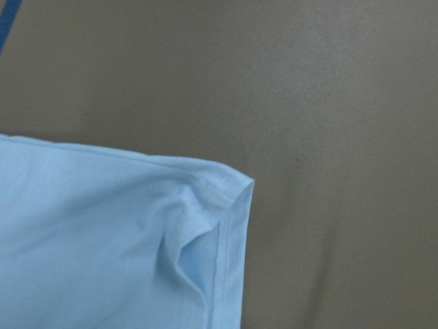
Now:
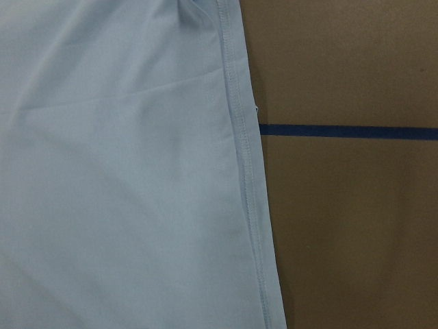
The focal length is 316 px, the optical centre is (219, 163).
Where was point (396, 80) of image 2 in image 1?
out of view
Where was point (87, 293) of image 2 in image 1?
out of view
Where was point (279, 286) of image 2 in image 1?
out of view
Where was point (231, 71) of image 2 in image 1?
out of view
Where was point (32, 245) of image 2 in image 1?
out of view
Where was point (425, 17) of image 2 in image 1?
out of view
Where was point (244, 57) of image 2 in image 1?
out of view
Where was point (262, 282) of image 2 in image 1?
out of view
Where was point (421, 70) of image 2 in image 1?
out of view
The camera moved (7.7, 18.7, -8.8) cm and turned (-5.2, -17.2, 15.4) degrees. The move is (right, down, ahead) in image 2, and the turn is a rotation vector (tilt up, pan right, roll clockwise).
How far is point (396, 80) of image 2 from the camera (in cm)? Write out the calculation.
In image 1: out of view, so can't triangulate
Estimated depth ≈ 25.8 cm
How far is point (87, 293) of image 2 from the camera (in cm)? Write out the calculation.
In image 1: out of view, so can't triangulate
Estimated depth ≈ 32.0 cm
